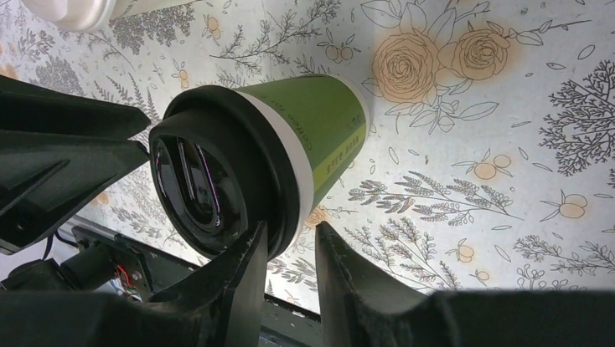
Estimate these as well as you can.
From the camera, how far is point (399, 103)? Measure in centimetres.
approx. 22.9 cm

the depth at point (73, 56)? Measure in centimetres.
approx. 40.2 cm

Using depth, how far is point (332, 247) from point (365, 194)? Measure in centimetres.
approx. 16.4 cm

Next, the distance between point (597, 142) and point (73, 56). Measure in centimetres.
approx. 48.2 cm

what depth is point (332, 247) at
Measure in centimetres.
approx. 10.9 cm

Check whether point (365, 194) lies at a greater depth than point (409, 104).
yep

Camera-to-point (597, 142) range? Measure in centimetres.
approx. 18.4 cm

how far away is point (85, 106) from the camera in this shot
Measure in centimetres.
approx. 18.2 cm

